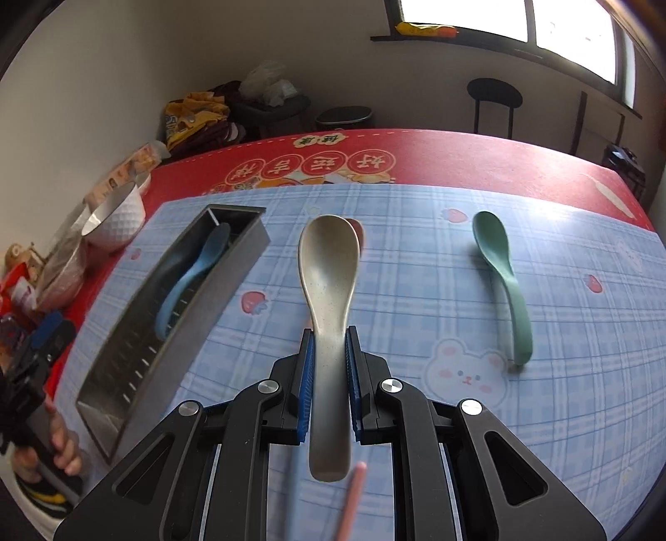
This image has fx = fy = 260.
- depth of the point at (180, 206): 38.6 cm
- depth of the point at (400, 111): 94.1 cm
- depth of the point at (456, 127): 91.6 cm
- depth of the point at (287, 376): 8.7 cm
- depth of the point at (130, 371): 20.0 cm
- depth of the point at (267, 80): 76.2 cm
